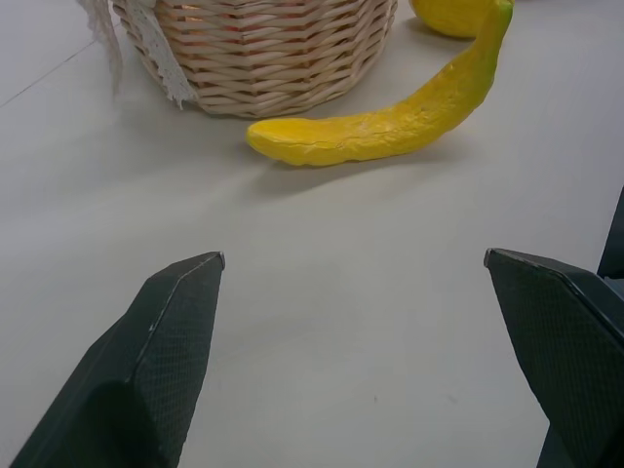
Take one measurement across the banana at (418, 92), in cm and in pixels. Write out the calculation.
True span ≈ 13.2 cm
Edge pixels: (285, 163), (499, 50)
Span in the image = √((499 − 285)² + (163 − 50)²) = 242 px
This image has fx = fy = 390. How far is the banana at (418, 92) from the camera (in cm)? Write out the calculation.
Distance = focal length × true span ÷ span in the image = 390 × 13.2 ÷ 242 = 21.3 cm
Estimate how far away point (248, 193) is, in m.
0.232
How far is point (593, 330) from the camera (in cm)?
6.3
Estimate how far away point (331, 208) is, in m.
0.224
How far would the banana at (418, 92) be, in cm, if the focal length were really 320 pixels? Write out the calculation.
Distance = focal length × true span ÷ span in the image = 320 × 13.2 ÷ 242 = 17.5 cm
